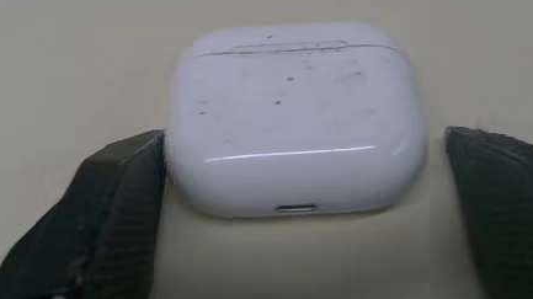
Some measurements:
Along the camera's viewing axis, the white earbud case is 4 inches out.
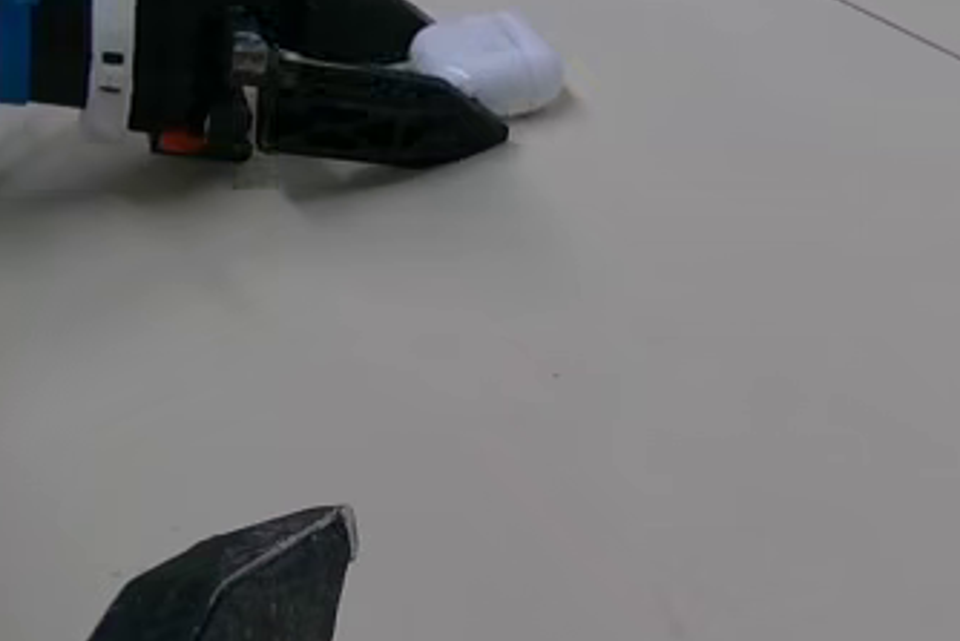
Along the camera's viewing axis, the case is 14 inches out.
